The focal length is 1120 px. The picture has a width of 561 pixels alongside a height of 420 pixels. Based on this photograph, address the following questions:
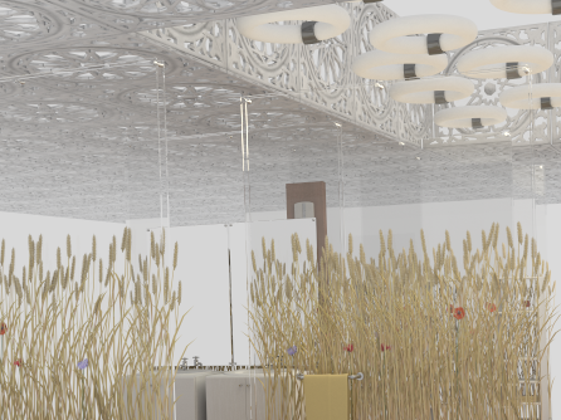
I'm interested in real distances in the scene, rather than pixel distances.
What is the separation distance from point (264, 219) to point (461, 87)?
4.75 feet

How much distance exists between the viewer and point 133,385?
5.86 m

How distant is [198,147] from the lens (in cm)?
862

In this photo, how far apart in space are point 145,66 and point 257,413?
2321 mm

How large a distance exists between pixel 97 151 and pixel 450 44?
9.28ft

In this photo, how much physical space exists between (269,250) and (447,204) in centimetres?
116

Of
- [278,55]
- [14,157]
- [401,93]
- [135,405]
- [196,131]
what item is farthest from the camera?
[196,131]

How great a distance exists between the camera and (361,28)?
32.3 ft

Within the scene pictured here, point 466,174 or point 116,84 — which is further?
point 466,174

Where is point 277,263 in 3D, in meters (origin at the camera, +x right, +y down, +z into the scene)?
(-0.02, 0.33, 6.94)

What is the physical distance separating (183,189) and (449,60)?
4282 mm

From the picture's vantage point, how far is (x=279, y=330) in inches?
272

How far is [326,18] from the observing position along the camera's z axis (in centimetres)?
685

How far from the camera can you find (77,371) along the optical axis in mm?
6005

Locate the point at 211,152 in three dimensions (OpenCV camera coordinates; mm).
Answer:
(-523, -432, 8575)

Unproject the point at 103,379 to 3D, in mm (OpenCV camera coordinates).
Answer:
(-949, 907, 5935)

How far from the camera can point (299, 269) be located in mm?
6876

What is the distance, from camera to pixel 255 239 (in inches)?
276

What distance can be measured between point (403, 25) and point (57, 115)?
2.37m

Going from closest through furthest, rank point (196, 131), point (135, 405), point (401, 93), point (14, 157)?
1. point (135, 405)
2. point (14, 157)
3. point (401, 93)
4. point (196, 131)

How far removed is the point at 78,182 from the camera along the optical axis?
6069 millimetres

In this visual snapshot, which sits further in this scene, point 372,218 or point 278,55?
point 278,55
